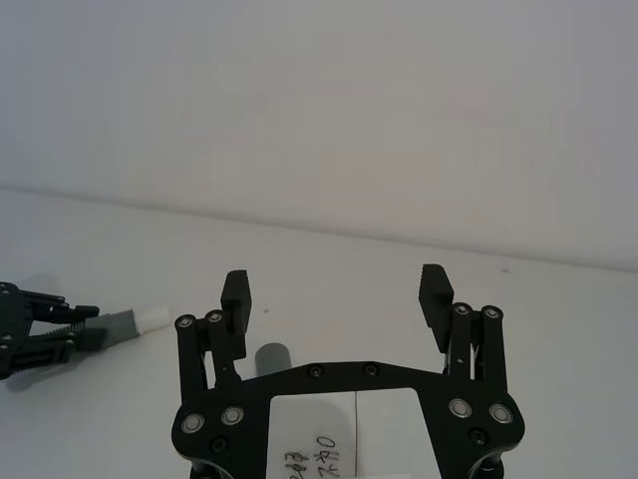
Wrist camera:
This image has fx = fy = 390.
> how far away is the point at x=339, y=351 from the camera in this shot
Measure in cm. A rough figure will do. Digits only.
33
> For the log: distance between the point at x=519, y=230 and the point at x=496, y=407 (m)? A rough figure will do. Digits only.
0.39
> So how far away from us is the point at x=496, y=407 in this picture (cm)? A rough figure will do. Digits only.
11
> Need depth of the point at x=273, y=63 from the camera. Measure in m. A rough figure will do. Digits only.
0.40
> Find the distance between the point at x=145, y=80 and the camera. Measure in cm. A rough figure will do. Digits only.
44
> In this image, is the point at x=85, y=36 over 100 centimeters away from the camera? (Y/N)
N
